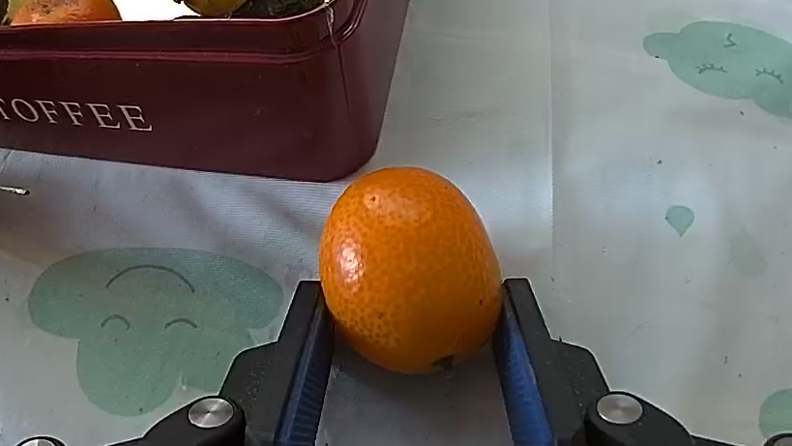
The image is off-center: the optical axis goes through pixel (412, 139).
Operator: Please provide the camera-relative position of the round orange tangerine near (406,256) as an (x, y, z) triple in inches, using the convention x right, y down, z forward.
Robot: (0.0, 0.7, 4.0)
